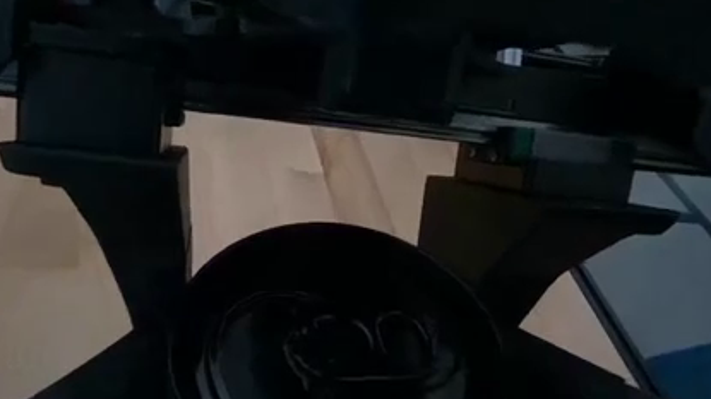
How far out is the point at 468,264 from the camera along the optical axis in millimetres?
127

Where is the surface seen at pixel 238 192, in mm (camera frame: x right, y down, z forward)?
(-88, -5, 414)

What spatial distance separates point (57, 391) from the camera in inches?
2.51

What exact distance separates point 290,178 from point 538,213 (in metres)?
0.34

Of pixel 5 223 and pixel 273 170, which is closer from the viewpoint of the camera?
pixel 5 223

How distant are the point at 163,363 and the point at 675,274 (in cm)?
226.4

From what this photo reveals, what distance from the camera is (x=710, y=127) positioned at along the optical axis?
0.360 ft

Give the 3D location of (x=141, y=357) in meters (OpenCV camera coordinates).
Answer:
(-0.031, 0.023, 0.076)

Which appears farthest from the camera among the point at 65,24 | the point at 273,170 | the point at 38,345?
the point at 273,170

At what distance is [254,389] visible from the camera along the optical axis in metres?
0.08

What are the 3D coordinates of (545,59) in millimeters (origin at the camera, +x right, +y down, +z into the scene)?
(38, -28, 121)

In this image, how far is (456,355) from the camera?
0.09 m

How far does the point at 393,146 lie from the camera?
522mm

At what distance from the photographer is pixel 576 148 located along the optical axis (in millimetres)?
118

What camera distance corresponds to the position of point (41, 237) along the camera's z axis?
326 millimetres

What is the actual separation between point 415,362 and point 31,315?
0.913ft

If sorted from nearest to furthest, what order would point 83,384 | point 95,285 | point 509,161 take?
1. point 83,384
2. point 509,161
3. point 95,285

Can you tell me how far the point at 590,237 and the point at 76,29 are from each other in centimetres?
10.4

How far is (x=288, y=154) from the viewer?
1.527ft

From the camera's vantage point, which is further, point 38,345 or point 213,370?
point 38,345

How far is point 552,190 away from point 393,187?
0.36m
